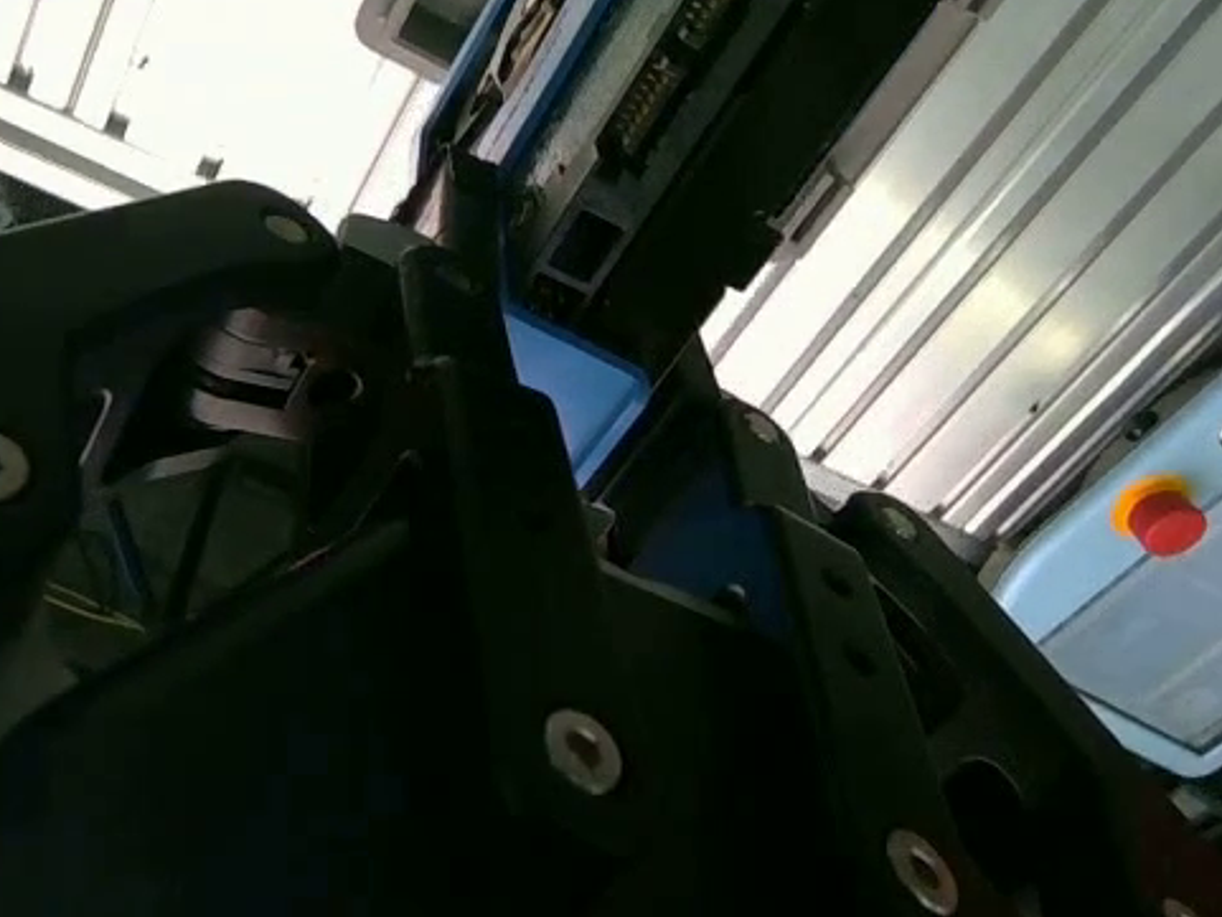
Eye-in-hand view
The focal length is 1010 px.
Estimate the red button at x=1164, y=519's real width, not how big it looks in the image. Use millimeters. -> 29
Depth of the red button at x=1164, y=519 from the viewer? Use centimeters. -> 44.8
